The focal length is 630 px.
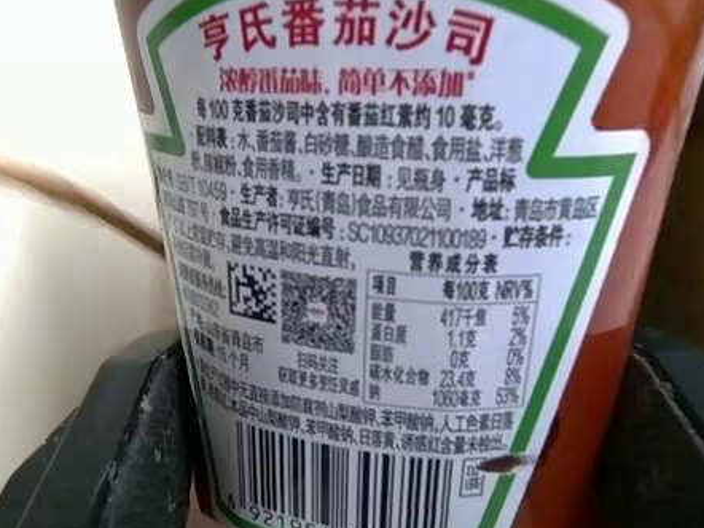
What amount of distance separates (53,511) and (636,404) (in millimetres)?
63

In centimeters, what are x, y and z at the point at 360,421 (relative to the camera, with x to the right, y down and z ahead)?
(0.1, 1.6, 6.3)

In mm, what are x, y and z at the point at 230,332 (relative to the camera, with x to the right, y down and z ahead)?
(-13, 7, 65)

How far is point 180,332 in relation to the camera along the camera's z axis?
0.081m

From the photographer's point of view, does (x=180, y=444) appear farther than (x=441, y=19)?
Yes

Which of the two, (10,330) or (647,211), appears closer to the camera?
(647,211)

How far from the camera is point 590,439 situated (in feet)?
0.233

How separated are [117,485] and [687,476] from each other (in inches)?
2.24

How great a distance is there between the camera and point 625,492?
0.074 metres

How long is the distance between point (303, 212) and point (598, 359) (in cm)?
3.4

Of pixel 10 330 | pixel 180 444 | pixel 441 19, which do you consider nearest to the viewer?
pixel 441 19

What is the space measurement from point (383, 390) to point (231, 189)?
0.024m

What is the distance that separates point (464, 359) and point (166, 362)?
1.44 inches

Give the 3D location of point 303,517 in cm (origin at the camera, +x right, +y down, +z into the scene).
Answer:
(-0.5, 2.8, 6.9)

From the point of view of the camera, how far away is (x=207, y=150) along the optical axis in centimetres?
6.0

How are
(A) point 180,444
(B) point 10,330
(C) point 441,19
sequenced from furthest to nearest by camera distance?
(B) point 10,330, (A) point 180,444, (C) point 441,19

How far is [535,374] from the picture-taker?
6.2 cm

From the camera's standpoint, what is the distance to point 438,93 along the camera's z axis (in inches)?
2.13

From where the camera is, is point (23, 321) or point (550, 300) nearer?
point (550, 300)

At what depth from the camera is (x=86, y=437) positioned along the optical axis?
0.207ft

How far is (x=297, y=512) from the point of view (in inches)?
2.73

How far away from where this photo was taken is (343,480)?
0.066 m
